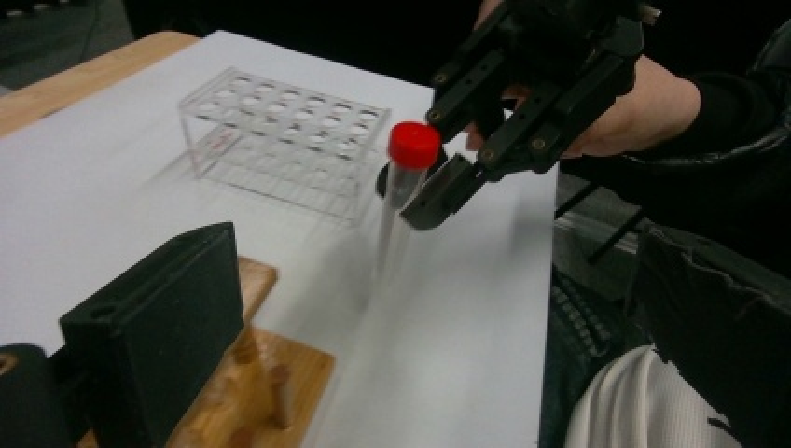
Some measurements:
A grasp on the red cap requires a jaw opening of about 2.1 centimetres.
